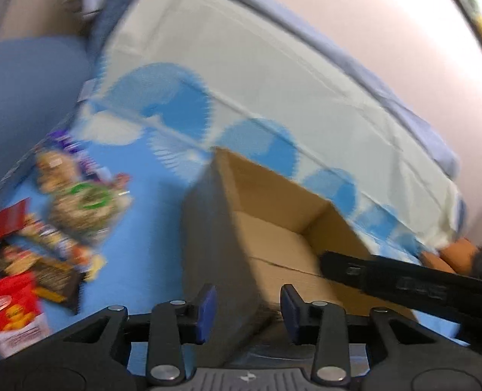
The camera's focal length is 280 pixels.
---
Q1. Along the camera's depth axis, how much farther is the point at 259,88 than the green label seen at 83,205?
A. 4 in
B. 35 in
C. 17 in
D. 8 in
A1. C. 17 in

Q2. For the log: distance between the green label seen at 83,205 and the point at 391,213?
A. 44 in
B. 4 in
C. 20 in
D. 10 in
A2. A. 44 in

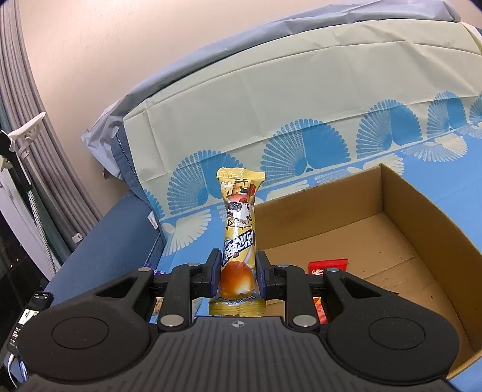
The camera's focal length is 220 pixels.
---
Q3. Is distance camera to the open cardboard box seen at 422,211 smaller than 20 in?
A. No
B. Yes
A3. B. Yes

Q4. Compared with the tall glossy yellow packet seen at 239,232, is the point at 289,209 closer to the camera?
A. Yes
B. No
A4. B. No

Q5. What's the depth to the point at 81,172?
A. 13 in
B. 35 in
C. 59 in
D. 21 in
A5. B. 35 in

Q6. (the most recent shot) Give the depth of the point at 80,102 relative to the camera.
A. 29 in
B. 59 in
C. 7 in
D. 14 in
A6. A. 29 in

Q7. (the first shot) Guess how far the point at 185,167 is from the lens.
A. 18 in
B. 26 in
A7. B. 26 in

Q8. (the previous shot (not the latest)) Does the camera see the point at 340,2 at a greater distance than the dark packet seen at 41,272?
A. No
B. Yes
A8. B. Yes

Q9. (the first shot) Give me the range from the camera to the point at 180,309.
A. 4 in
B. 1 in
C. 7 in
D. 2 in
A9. A. 4 in

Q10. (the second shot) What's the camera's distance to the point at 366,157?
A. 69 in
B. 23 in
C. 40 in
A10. B. 23 in

